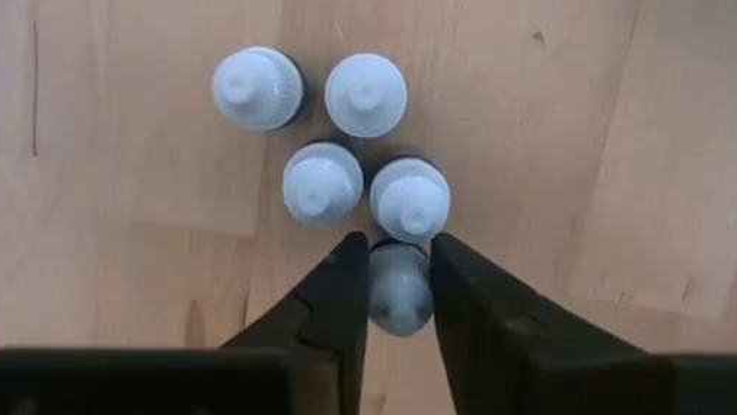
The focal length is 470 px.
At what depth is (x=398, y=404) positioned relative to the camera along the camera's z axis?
0.149 metres

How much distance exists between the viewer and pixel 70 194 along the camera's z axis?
0.439 ft

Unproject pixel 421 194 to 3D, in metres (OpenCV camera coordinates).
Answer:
(0.010, -0.003, 0.094)

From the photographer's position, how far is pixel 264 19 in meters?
0.124

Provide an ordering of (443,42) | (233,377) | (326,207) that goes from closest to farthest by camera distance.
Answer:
1. (233,377)
2. (326,207)
3. (443,42)

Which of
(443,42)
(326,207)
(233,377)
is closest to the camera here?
(233,377)

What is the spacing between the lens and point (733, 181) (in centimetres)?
13.4

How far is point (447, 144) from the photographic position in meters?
0.132

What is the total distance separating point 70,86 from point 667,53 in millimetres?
164

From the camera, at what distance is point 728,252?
0.456 feet

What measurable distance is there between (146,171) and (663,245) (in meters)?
0.150

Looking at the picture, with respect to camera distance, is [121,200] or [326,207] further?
[121,200]

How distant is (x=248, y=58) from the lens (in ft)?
0.286

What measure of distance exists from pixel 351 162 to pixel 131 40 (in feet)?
0.243

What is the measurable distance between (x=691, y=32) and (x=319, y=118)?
0.334ft

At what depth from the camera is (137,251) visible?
0.138 m

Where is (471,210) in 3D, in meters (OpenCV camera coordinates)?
(0.029, 0.001, 0.136)

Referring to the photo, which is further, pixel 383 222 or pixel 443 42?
pixel 443 42

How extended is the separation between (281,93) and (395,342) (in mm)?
86

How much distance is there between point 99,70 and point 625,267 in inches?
6.28

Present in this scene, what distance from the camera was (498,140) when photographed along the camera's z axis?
13.1 centimetres

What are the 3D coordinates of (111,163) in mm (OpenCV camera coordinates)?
(-74, -13, 132)
